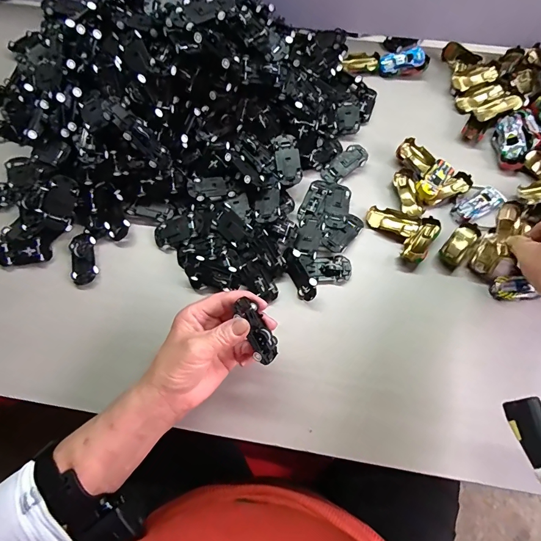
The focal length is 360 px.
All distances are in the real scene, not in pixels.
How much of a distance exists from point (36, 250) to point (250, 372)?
29.6 cm

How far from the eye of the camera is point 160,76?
399mm

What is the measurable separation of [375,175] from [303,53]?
0.22m

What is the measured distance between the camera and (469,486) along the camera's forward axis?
96.9cm

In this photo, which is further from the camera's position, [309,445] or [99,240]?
[99,240]

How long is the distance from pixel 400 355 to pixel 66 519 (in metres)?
0.35

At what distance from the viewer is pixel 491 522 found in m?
0.93

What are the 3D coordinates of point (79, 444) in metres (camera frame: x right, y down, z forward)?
(-0.166, 0.151, 0.313)

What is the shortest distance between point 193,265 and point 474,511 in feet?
3.39

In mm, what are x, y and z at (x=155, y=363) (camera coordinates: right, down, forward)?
(-103, 83, 323)

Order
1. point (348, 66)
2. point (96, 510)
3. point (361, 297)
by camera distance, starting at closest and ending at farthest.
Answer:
1. point (96, 510)
2. point (361, 297)
3. point (348, 66)

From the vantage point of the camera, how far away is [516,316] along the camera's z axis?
1.310 feet

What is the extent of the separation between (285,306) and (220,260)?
0.09 metres

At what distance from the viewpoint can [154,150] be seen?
413mm

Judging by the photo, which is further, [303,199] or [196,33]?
[303,199]

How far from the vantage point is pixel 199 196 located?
1.422 feet

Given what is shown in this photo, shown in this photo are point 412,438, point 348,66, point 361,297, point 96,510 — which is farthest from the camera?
point 348,66

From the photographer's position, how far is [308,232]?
1.434 ft

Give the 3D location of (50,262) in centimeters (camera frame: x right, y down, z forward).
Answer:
(-26.9, -1.0, 44.2)

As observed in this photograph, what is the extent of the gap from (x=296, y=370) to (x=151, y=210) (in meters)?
0.26

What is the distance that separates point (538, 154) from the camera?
45.6 cm

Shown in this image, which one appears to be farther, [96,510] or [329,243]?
[329,243]

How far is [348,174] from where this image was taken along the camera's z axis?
1.549ft
